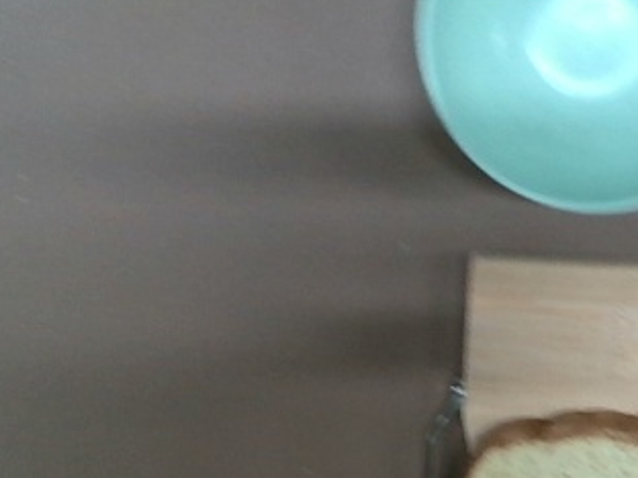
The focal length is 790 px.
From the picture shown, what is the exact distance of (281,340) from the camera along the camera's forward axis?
15.67 inches

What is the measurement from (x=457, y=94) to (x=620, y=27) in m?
0.075

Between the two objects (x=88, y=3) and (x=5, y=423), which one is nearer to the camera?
(x=88, y=3)

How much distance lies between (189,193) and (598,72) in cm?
19.8

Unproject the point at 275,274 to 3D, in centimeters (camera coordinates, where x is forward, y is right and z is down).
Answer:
(39.1, -2.0, 1.8)

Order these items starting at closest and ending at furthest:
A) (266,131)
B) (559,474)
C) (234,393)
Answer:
(559,474) < (266,131) < (234,393)

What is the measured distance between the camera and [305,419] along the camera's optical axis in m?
0.404

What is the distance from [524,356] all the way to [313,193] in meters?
0.125

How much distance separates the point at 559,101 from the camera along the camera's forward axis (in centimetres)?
32.5

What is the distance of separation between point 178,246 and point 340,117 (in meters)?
0.103

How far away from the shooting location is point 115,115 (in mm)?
395

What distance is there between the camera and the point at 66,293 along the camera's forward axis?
424 mm

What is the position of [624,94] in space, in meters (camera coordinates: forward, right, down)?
(0.317, 0.127, -0.061)

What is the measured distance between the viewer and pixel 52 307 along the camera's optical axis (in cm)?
42.8

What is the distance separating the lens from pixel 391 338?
1.255ft

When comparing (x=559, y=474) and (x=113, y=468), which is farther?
(x=113, y=468)

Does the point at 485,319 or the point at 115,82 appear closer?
the point at 485,319

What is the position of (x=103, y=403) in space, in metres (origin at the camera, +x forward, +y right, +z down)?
(0.433, -0.111, 0.087)

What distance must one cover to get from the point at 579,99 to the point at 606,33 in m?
0.029

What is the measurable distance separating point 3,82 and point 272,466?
22.9 centimetres

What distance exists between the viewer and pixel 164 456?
1.412 ft

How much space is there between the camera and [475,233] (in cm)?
36.1

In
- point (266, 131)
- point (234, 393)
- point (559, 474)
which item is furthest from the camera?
point (234, 393)
